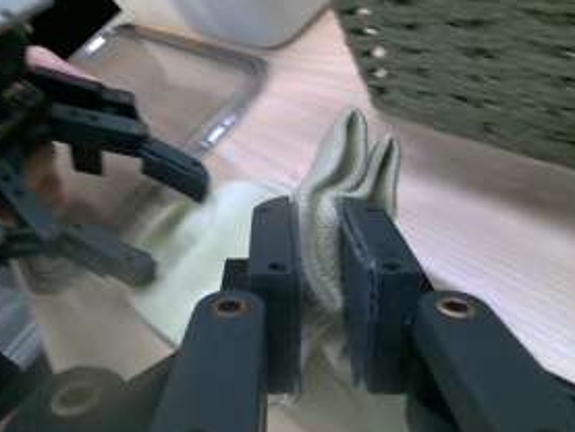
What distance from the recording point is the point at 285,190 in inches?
8.74

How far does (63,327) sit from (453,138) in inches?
8.53

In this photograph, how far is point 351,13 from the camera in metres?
0.181

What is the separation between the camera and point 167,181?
23.8 centimetres

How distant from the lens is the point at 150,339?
0.679 feet

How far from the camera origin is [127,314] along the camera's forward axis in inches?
8.77

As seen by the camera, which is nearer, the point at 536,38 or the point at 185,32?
the point at 536,38

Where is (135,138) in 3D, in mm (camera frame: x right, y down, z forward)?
(-77, -40, 226)

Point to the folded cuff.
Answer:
(362, 167)

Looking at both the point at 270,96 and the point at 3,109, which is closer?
the point at 3,109

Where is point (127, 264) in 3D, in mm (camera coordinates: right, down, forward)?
(-69, 21, 193)

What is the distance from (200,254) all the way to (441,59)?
5.27 inches

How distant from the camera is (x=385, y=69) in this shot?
7.69 inches

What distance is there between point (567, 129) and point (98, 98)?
21.1cm

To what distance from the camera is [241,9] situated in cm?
28.1

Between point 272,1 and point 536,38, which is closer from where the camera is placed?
point 536,38

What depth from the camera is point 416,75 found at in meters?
0.183

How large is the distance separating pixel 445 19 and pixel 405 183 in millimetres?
67
